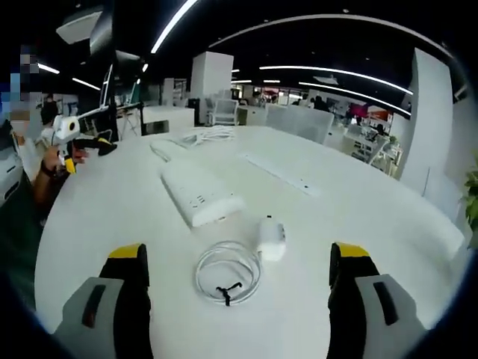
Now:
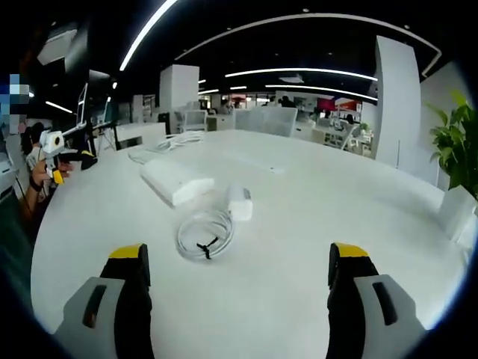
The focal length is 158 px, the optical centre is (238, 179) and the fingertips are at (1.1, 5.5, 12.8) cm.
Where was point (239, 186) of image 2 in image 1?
[272, 222]
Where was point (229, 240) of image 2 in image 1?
[254, 290]
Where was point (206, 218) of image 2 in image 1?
[230, 254]
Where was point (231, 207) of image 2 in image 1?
[262, 249]
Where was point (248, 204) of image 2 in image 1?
[281, 247]
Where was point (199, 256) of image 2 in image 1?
[218, 302]
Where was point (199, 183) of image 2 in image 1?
[225, 204]
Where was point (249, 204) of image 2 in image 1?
[282, 247]
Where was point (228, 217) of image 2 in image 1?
[257, 260]
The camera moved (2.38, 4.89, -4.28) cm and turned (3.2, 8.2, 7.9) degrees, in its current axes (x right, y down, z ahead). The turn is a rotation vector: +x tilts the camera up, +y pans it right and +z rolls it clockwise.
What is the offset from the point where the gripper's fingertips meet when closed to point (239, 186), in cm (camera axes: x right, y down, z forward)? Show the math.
In image 1: (272, 222)
Lens distortion: small
With the camera's turn undone = (272, 222) rotated by (-3.2, -8.2, -7.9) degrees = (255, 227)
Shift in y = 227 − 186 = 41 px
Pixels from centre = 227 − 179 = 48 px
Depth = (focal length × move down − pixels from centre × move ahead) / shift = (158 × 4.89 − 48 × (-4.28)) / 41 = (772.62 − (-205.44)) / 41 = 978.06 / 41 = 23.9 cm
Right of the camera = (x − centre x) × depth / focal length = (239 − 238) × 23.9 / 158 = 0.2 cm
Down from the camera = (y − centre y) × depth / focal length = (186 − 179) × 23.9 / 158 = 1.1 cm
Offset = (right, down, depth) − fingertips = (0.2, 1.1, 23.9) − (1.1, 5.5, 12.8) = (-0.9, -4.4, 11.1) cm
If I closed now, would that point be between the fingertips? no
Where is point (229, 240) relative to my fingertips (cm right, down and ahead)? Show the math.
In image 1: (254, 290)
Lens distortion: too large to triangulate
Depth ≈ 16.6 cm
Right of the camera ≈ -1.0 cm
Down from the camera ≈ 6.8 cm
Offset = (right, down, depth) − fingertips = (-1.0, 6.8, 16.6) − (1.1, 5.5, 12.8) = (-2.1, 1.3, 3.8) cm
If I closed now, would that point be between the fingertips? no
